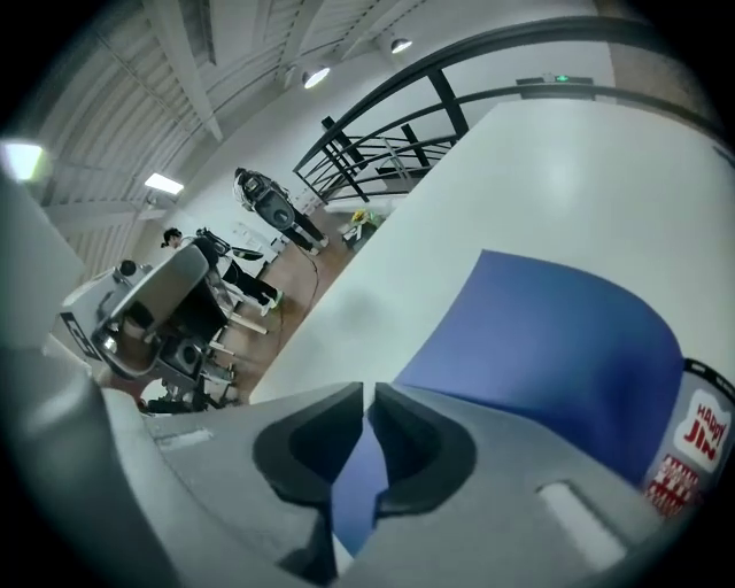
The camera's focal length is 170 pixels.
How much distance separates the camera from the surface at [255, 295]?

2.07 m

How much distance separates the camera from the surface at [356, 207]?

2.12 m

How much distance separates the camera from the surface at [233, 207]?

3.00 m

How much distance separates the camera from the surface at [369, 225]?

1.77 m

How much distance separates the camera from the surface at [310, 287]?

1.98 m

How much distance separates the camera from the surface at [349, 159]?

2.92 m

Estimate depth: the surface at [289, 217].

1.71 m

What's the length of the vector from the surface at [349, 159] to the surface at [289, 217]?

2.28 m

